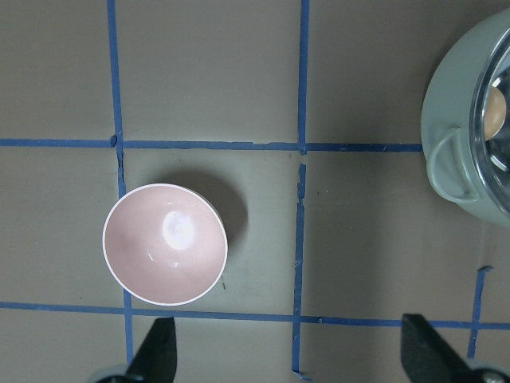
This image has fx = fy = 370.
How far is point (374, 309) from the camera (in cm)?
50.1
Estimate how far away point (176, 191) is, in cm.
45.5
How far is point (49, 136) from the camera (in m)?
0.491
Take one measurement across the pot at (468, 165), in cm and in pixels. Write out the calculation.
True size: about 18.7 cm
Opposite edges: (465, 34), (465, 210)
Apparent size = 210 - 34 = 176 px
